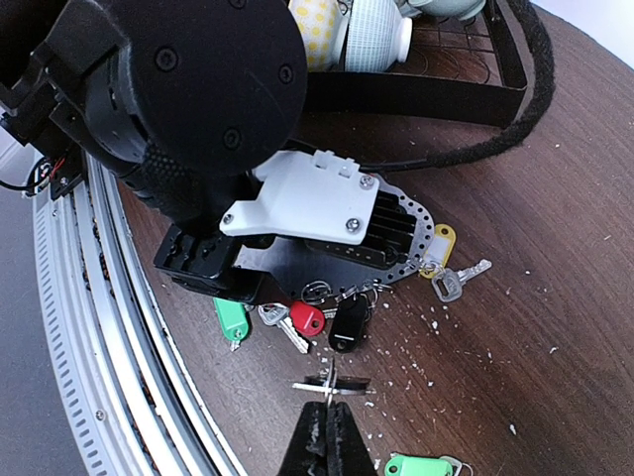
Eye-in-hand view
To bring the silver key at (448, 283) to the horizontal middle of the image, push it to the left.
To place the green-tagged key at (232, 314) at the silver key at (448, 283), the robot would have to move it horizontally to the right in the image.
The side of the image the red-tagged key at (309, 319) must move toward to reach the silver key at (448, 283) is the right.
